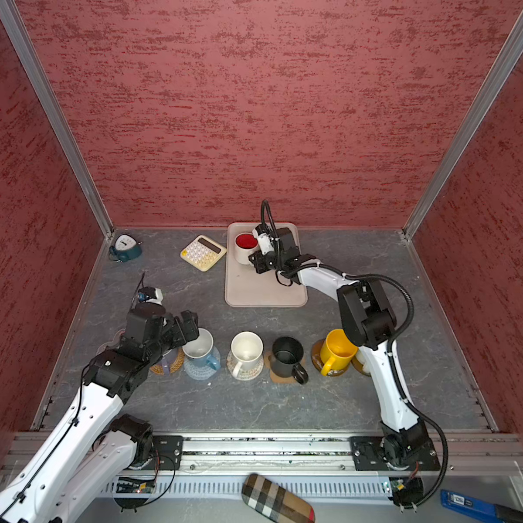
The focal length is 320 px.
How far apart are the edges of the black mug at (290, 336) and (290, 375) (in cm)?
10.6
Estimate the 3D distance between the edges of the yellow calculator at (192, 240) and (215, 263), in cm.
13.1
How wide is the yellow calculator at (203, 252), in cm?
12.8
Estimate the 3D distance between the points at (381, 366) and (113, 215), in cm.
106.0
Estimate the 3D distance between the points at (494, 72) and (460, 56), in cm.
10.5
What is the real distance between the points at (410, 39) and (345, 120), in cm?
22.9
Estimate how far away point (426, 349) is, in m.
0.933
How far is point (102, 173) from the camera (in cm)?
108.4
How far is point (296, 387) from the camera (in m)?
0.860
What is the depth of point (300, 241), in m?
1.187
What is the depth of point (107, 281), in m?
1.087
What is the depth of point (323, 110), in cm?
89.7
